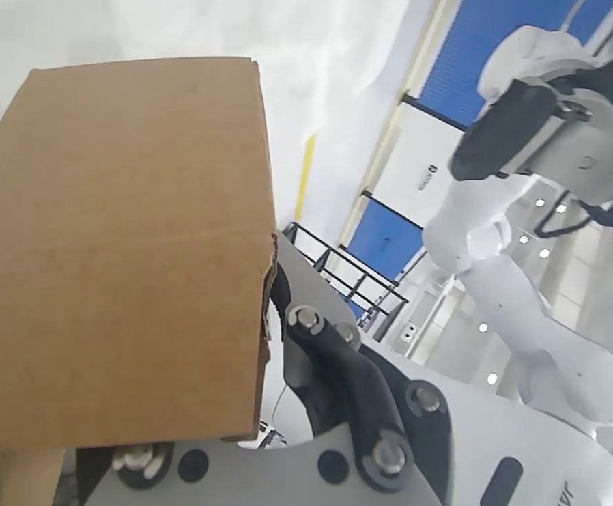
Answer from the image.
Query: How far is pixel (375, 69) from where the picture was taken? A rough figure will do.
Result: 583 millimeters
Query: Can you tell if pixel (320, 315) is closer to the camera than pixel (590, 385)? Answer yes or no.
Result: yes
Query: How far back from the lens is pixel (449, 67)? A rough figure will do.
Result: 2936 millimeters
Query: From this vantage point, how far off is pixel (388, 171)? A rough figure will do.
Result: 4184 millimeters
